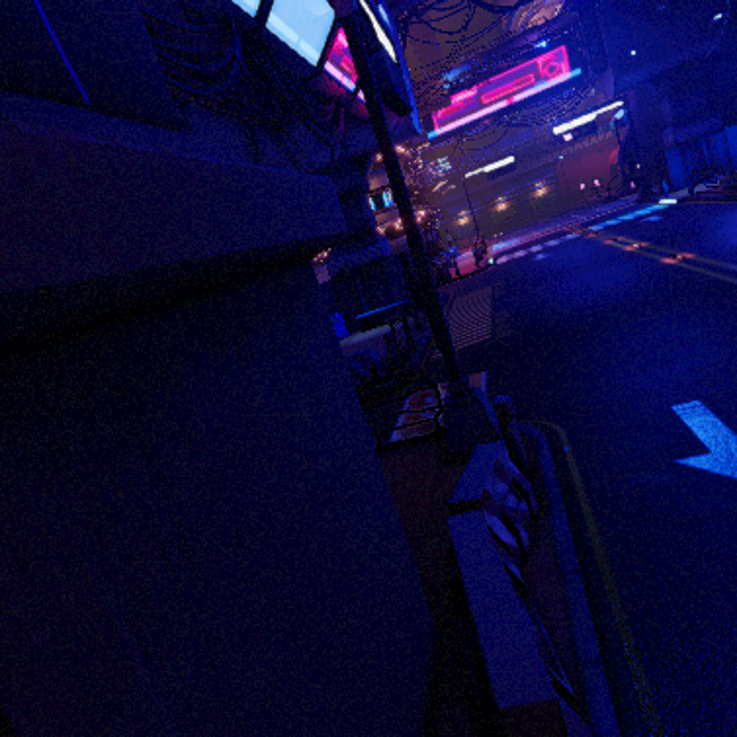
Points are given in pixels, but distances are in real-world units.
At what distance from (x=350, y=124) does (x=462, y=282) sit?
12.9 m

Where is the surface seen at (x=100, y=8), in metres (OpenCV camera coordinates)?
(-1.58, -2.07, 3.72)

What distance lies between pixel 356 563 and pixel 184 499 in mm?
1900

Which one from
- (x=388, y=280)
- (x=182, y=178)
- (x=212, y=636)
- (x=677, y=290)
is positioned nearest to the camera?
(x=212, y=636)

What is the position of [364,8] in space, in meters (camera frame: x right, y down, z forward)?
(-0.16, -5.33, 10.17)

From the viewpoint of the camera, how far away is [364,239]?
30.4 m

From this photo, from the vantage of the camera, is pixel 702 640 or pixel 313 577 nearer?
pixel 313 577

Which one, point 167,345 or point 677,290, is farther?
point 677,290

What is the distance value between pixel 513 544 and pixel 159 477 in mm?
4548

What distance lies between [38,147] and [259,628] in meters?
1.95

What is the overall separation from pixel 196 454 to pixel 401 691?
258 cm

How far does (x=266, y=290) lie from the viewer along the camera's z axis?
12.3ft

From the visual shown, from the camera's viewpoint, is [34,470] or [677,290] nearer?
[34,470]

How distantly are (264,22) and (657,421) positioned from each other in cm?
1111

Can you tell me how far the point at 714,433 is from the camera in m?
8.32

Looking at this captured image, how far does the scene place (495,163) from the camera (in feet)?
214

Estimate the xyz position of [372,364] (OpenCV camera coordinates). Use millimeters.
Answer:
(0, -14, 17311)

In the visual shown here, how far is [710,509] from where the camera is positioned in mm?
6616

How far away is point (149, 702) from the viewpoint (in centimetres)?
176

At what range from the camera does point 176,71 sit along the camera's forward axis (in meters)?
17.5

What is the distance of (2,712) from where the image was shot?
129 centimetres

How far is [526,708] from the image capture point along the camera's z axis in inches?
126

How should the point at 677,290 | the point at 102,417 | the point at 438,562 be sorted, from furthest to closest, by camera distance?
1. the point at 677,290
2. the point at 438,562
3. the point at 102,417
